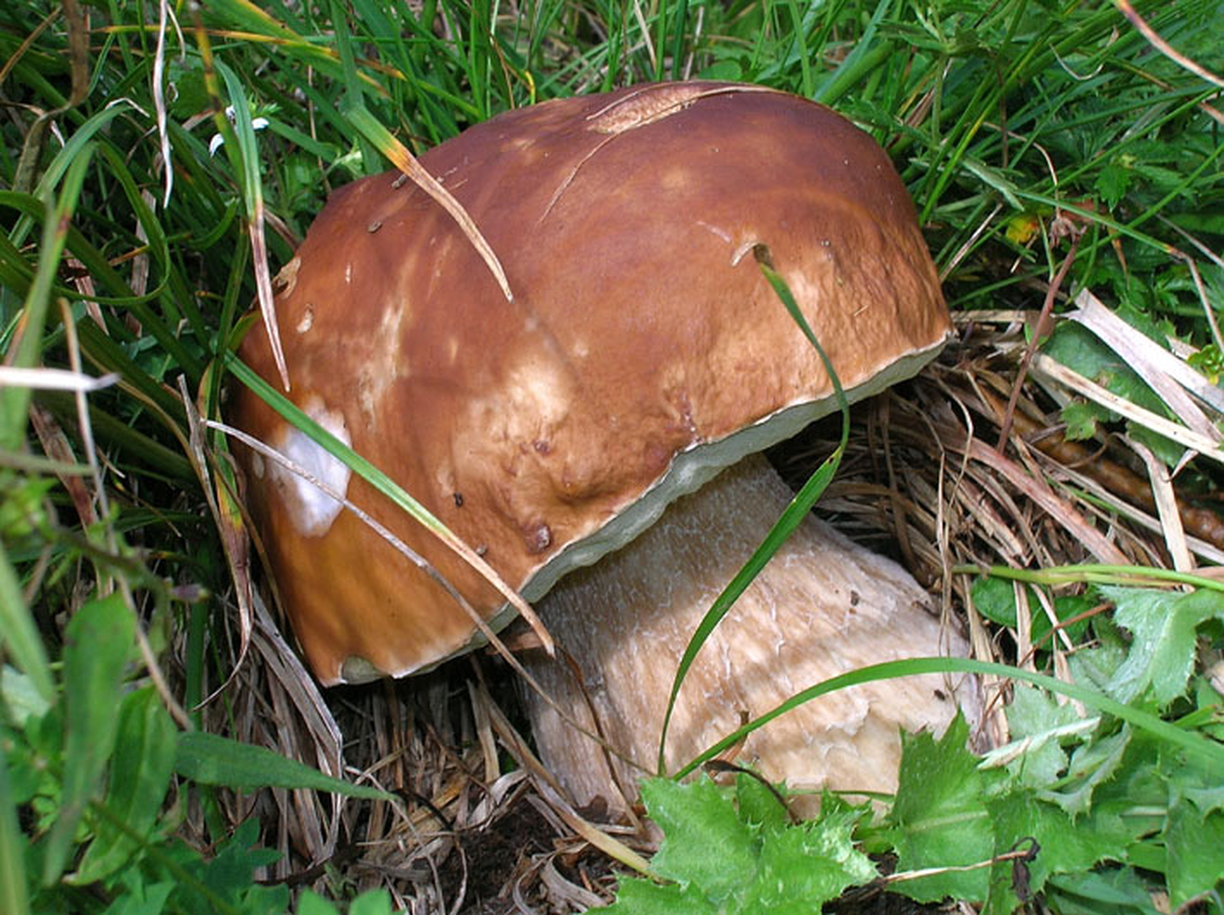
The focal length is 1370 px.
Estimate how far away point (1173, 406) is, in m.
0.321
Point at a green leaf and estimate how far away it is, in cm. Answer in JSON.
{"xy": [88, 715], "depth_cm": 20.4}
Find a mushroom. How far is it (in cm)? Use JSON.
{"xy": [610, 420], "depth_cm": 25.0}
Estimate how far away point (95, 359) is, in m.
0.290
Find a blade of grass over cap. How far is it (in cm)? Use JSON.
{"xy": [788, 515], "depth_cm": 26.7}
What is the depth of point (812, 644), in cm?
31.7
